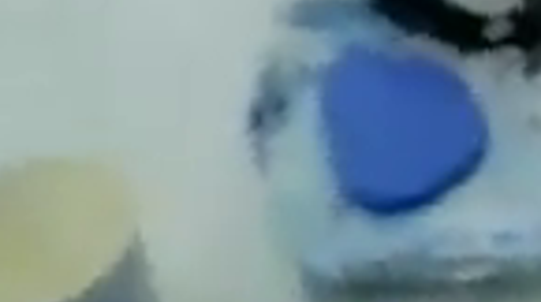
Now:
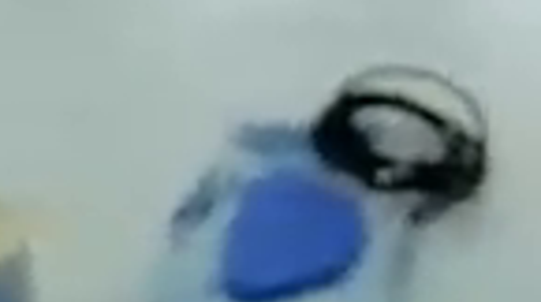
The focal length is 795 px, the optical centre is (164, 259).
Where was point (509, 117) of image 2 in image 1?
out of view
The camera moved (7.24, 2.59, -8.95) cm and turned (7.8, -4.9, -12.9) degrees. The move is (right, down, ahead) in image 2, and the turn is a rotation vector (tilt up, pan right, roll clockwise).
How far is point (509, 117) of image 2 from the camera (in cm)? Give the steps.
Same point in image 1: out of view, so can't triangulate
Depth ≈ 51.1 cm
